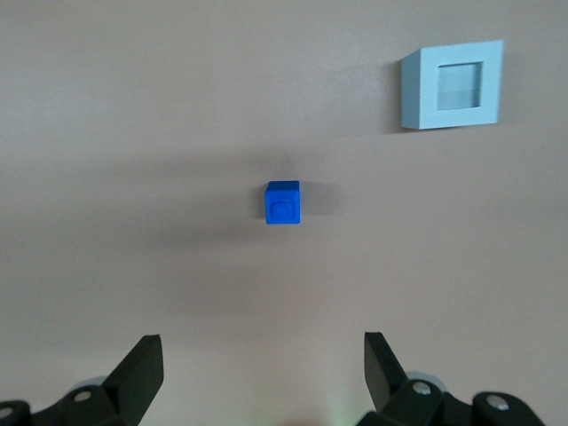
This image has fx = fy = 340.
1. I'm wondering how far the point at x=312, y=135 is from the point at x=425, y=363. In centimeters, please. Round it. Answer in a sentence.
The distance from the point at x=425, y=363 to the point at x=312, y=135 is 43 cm.
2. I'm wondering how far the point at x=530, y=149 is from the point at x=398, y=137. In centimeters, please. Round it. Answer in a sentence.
The distance from the point at x=398, y=137 to the point at x=530, y=149 is 19 cm.
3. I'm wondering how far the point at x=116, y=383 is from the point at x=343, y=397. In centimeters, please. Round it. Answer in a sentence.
The distance from the point at x=343, y=397 to the point at x=116, y=383 is 60 cm.
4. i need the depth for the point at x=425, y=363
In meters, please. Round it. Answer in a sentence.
From the lens, the point at x=425, y=363 is about 0.59 m away.
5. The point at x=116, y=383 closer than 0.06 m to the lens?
No.
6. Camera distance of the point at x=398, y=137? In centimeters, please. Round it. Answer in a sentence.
In this image, the depth of the point at x=398, y=137 is roughly 48 cm.
